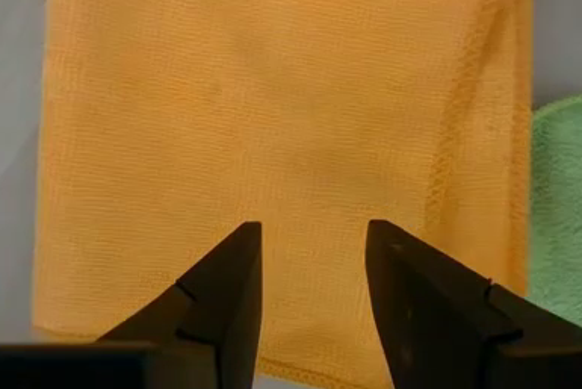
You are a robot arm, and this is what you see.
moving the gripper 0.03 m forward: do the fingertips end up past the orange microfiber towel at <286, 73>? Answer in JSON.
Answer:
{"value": false}
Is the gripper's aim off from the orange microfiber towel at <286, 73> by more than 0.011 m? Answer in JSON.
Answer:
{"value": true}
